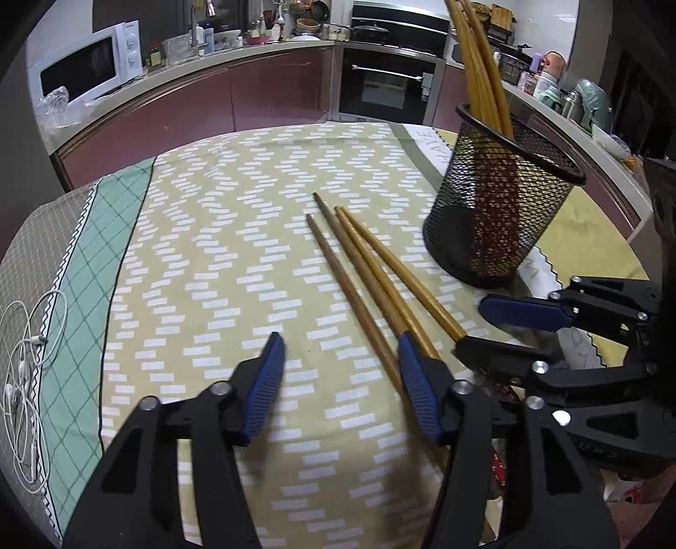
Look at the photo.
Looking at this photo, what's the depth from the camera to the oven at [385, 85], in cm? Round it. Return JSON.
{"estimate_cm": 172}
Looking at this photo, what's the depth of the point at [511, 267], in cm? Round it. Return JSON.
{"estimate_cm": 15}
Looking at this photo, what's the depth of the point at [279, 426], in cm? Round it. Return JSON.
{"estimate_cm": 10}
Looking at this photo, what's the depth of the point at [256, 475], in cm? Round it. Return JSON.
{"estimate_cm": 8}
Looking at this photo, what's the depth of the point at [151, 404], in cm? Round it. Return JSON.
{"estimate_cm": 6}
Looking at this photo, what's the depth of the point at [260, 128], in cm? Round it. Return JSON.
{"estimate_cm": 112}
